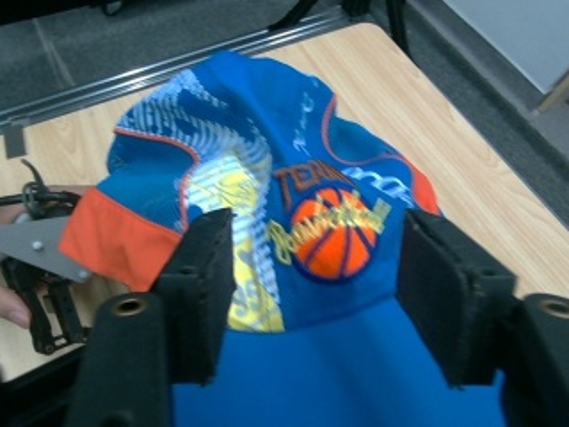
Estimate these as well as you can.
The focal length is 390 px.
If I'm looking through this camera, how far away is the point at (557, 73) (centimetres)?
Depth: 127.3 centimetres.
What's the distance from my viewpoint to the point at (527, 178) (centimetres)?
Roughly 124.7 centimetres from the viewpoint.
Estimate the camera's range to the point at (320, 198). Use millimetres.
Close to 130 millimetres.
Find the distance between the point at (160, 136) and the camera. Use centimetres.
The point at (160, 136) sits about 18.3 centimetres away.
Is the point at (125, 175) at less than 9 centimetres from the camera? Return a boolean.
False
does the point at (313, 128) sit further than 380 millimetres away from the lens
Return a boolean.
False
